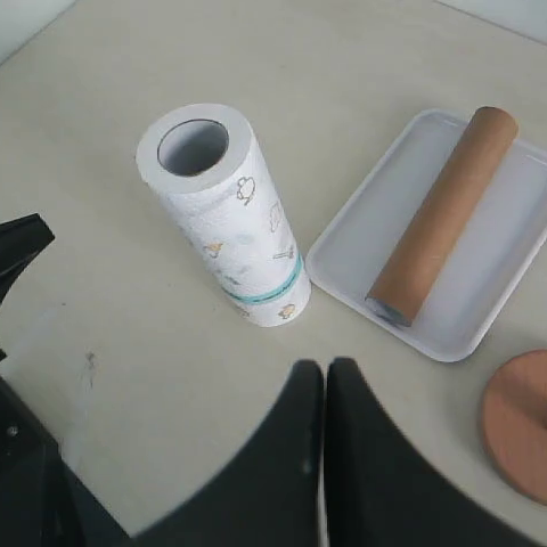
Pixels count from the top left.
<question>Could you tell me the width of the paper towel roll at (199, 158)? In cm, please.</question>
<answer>7.6 cm</answer>
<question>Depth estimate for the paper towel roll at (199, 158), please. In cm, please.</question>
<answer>42.1 cm</answer>
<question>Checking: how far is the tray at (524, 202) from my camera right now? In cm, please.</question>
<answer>59.8 cm</answer>
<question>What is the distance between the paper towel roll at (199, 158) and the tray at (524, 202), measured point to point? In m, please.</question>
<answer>0.353 m</answer>
